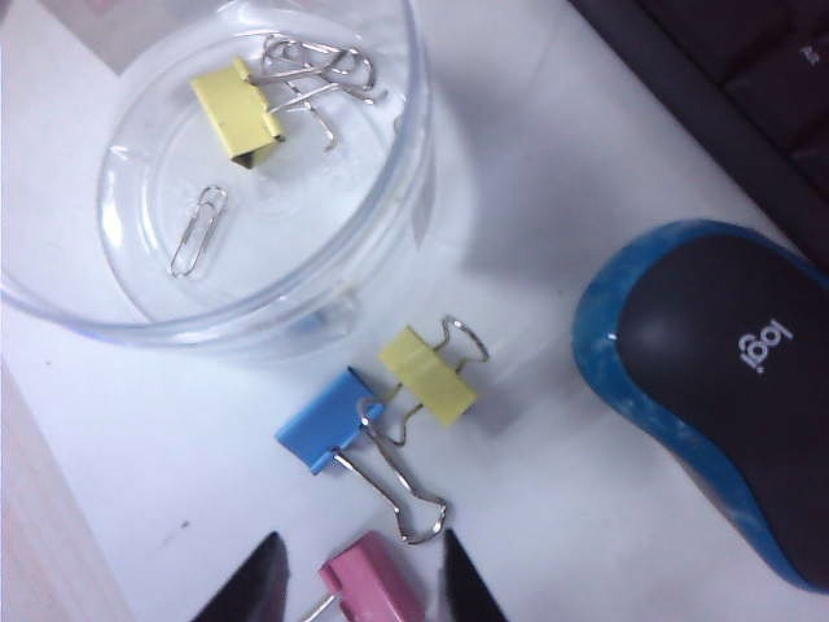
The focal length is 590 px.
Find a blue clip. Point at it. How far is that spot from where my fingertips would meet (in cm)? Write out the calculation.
Where the fingertips would meet: at (366, 538), depth ≈ 9.6 cm
Blue clip: at (327, 426), depth ≈ 15.2 cm
Forward = object depth - fingertip depth = 15.2 - 9.6 = 5.6 cm
Right of the fingertips ≈ -1.5 cm
Down from the fingertips ≈ -0.7 cm
Total distance = √(forward² + right² + down²) = √(5.6² + (-1.5)² + (-0.7)²) = 5.8 cm
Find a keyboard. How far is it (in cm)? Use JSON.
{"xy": [738, 68], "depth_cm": 14.8}
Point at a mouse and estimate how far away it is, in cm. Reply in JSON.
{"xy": [701, 324], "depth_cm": 12.5}
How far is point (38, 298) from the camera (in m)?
0.168
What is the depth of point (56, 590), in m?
0.158
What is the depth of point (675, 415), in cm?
12.6
